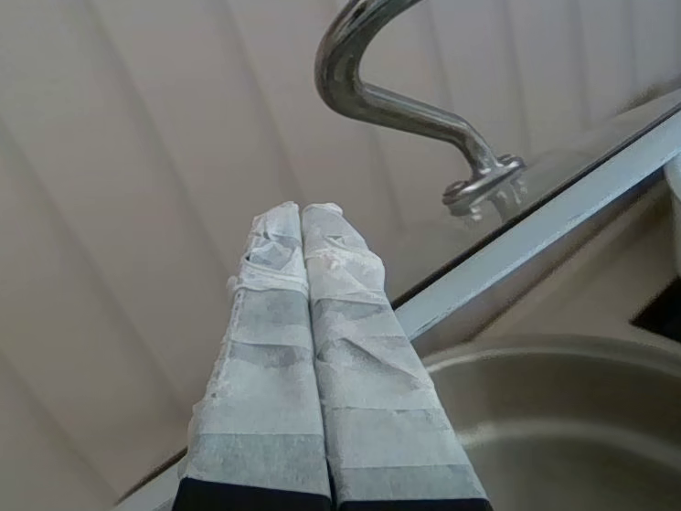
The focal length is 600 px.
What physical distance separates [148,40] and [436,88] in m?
0.220

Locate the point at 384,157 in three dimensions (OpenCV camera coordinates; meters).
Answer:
(0.030, -0.071, 0.438)

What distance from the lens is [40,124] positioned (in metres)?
0.287

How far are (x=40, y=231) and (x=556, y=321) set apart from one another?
1.423ft

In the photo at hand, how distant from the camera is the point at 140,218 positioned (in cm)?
34.0

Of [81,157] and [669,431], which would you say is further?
[669,431]

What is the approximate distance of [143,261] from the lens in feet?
1.155

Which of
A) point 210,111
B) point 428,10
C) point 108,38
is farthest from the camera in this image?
point 428,10

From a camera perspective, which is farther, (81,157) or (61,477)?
(61,477)

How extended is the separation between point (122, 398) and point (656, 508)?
35.0cm

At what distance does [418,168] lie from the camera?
462mm

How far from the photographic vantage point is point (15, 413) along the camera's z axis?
332 millimetres

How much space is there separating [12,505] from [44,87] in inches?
10.35

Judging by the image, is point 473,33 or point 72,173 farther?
point 473,33

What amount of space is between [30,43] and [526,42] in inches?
14.50

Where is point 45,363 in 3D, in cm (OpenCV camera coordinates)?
(-17.8, 6.5, 33.3)

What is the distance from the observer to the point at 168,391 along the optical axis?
395 millimetres

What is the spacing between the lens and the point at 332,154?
1.344 ft

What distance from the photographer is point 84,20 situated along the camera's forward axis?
0.929ft

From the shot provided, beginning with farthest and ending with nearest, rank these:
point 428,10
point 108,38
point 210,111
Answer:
point 428,10 → point 210,111 → point 108,38

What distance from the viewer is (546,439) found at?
17.20 inches

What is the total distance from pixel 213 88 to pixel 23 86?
106 mm

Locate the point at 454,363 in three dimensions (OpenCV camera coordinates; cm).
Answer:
(7.7, 7.4, 41.9)
